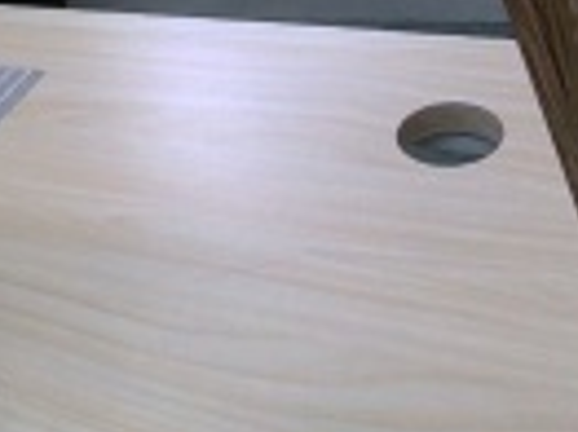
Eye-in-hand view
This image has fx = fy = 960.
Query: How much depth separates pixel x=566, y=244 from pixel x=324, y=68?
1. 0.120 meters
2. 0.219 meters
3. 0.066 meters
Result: 1
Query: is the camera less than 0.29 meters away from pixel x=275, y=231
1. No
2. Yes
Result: 1
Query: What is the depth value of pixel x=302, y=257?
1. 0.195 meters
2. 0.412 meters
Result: 2
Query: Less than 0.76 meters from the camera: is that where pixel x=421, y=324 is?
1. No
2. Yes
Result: 2
